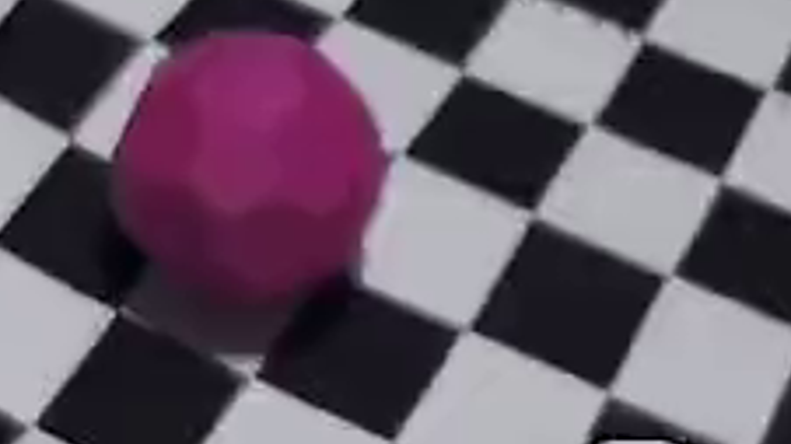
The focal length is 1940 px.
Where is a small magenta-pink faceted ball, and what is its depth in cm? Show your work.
Position in the image: (253, 162)
Edge pixels: (192, 289), (314, 45)
Span in pixels = √((314 − 192)² + (289 − 45)²) = 273 px
Real span ≈ 3.3 cm
Depth = focal length × real span ÷ span in pixels = 1940 × 3.3 ÷ 273 = 23.5 cm
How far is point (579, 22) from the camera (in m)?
0.283
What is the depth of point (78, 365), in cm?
23.8
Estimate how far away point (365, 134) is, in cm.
23.3
